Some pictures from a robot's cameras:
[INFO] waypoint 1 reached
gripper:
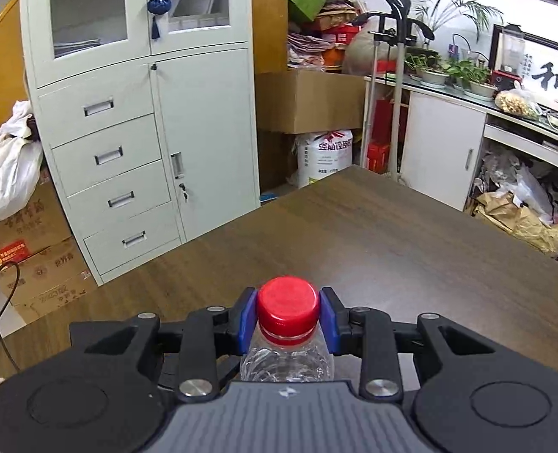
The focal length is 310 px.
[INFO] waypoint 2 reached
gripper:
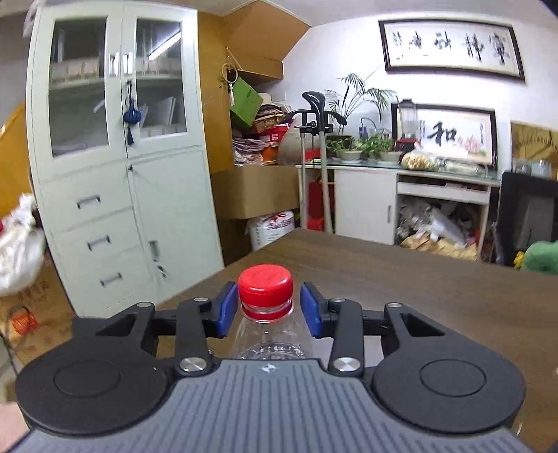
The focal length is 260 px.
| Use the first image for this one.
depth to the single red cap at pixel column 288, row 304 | 13 centimeters |
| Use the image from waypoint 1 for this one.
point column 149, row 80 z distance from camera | 87 centimeters |
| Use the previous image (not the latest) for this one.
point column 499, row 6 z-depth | 111 centimeters |
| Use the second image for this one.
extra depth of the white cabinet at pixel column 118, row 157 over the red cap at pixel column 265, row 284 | 73 centimeters |
